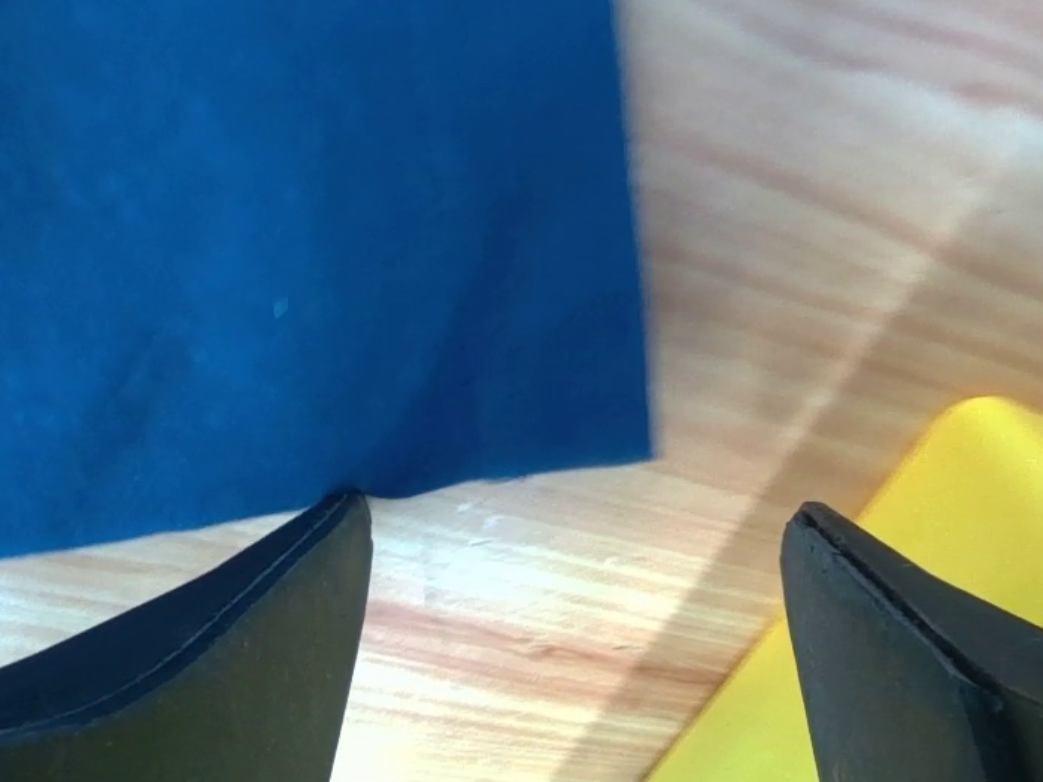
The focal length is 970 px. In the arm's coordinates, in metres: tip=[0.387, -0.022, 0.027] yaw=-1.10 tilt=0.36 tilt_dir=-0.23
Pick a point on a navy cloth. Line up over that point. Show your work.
Navy cloth: at (133, 214)
Spot straight below the gripper: (555, 470)
Gap right in the image ≈ -0.052 m
Gap up in the image ≈ 0.051 m
Image right, in the arm's axes = (cos(yaw), sin(yaw)) = (cos(-1.10), sin(-1.10)) = (0.454, -0.891)
Image up, in the arm's axes = (-sin(yaw), cos(yaw)) = (0.891, 0.454)
Move = gap right * image right + gap up * image up = -0.052 * (0.454, -0.891) + 0.051 * (0.891, 0.454) = (0.022, 0.069) m
New position = tip + move = (0.387, -0.022) + (0.022, 0.069) = (0.409, 0.047) m
Length of the move = sqrt(0.022^2 + 0.069^2) = 0.072 m
Already lined up (within 0.02 m)? 0.072 >= 0.02, so no
